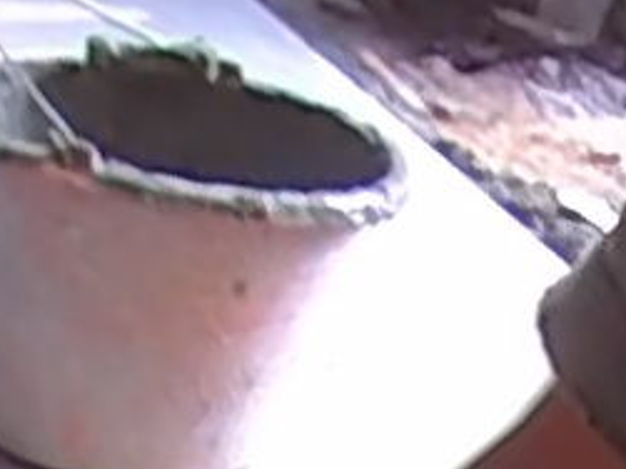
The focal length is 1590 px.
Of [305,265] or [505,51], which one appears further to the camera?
[505,51]

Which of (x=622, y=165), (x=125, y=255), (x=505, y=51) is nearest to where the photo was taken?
(x=125, y=255)

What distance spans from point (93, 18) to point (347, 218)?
3.660 feet

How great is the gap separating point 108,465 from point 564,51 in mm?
1239

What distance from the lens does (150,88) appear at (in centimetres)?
95.3

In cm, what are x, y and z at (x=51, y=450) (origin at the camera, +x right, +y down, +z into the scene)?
(-14.5, 11.9, 87.2)

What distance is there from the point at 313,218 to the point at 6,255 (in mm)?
162

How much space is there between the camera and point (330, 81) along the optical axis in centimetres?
183.1

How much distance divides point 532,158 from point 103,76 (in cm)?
81.8

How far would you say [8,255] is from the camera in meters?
0.815

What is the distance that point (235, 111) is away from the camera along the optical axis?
96.4 centimetres

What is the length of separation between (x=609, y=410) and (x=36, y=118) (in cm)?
73.0

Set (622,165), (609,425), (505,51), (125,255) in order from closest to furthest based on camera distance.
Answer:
1. (609,425)
2. (125,255)
3. (622,165)
4. (505,51)

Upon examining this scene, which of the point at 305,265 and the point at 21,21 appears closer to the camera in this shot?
the point at 305,265

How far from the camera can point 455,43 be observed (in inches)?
80.19

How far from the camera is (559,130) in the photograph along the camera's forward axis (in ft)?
5.808

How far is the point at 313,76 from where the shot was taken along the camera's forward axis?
1836 millimetres

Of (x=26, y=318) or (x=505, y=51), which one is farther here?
(x=505, y=51)

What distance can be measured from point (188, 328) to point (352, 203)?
0.106m

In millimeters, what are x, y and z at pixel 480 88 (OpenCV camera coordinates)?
(193, -169, 1872)

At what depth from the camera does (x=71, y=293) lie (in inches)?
31.96

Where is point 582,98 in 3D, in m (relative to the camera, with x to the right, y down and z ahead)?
(0.309, -0.157, 1.873)

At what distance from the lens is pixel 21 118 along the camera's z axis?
3.214 ft
